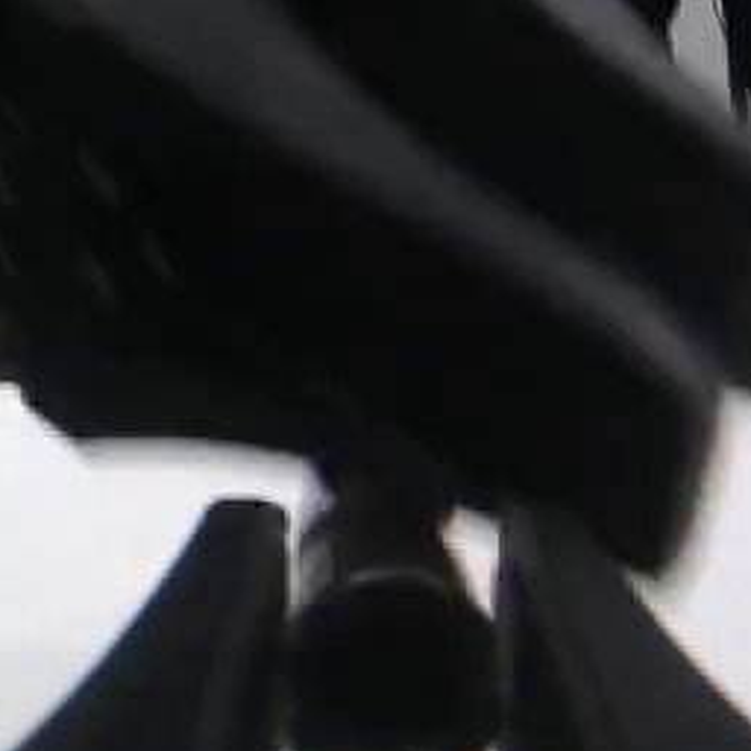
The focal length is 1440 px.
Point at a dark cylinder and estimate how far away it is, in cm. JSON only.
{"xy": [388, 682], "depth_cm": 10.7}
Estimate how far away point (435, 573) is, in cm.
10.8
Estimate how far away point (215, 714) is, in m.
0.084
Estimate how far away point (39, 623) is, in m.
0.564
